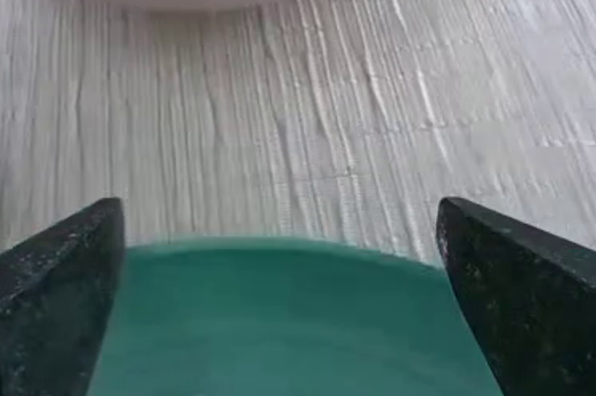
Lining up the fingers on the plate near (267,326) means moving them 0.1 centimeters to the left and 4.0 centimeters down.
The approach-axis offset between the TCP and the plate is 1.5 centimeters.
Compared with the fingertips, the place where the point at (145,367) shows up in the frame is lower.
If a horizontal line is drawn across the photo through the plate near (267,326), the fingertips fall above it.
